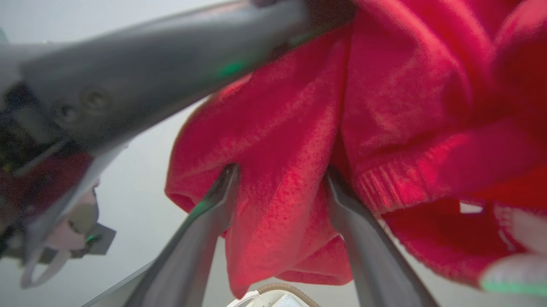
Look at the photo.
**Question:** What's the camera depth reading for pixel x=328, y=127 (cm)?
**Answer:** 9.0 centimetres

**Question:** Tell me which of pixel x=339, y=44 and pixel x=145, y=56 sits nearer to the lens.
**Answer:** pixel x=145, y=56

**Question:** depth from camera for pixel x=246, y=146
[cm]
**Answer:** 10.5 centimetres

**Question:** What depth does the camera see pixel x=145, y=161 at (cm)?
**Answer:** 44.9 centimetres

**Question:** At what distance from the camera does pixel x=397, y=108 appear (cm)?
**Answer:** 7.6 centimetres

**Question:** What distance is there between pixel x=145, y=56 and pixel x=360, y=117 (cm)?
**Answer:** 7.7 centimetres

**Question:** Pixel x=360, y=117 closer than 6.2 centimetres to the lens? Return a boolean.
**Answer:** false

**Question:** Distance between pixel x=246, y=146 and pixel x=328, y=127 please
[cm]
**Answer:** 4.1 centimetres

